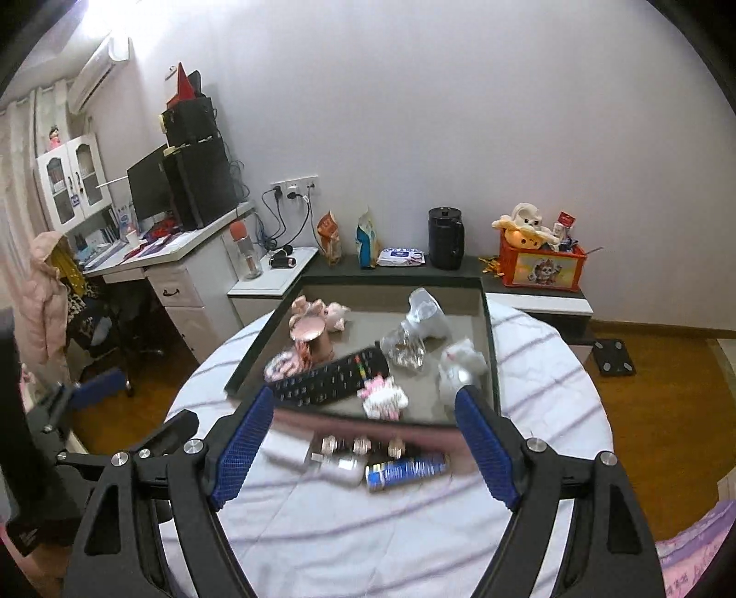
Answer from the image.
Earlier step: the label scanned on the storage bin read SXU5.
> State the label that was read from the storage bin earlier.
The storage bin's label read SXU5.
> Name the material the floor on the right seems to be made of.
Wood or wood-look laminate.
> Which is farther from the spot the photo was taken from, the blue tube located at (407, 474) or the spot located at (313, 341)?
It would be the spot located at (313, 341).
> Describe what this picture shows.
Two black gripper arms with blue pads reach toward a tray of assorted small items on a round, white-covered table in a room with a cluttered desk on the left.
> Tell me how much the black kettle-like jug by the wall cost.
Can't tell from the photo.
